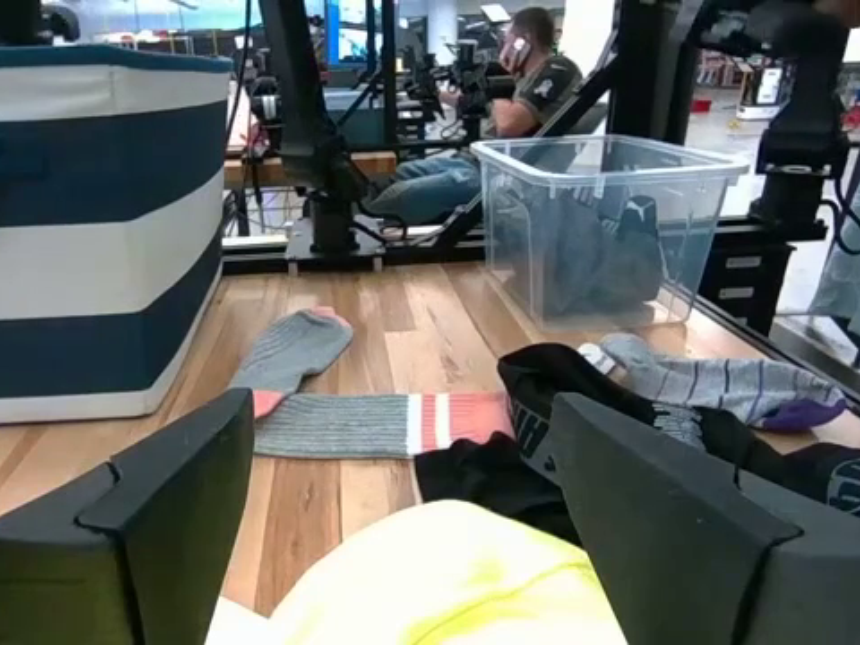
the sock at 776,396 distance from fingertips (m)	0.410
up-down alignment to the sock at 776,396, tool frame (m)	0.128 down
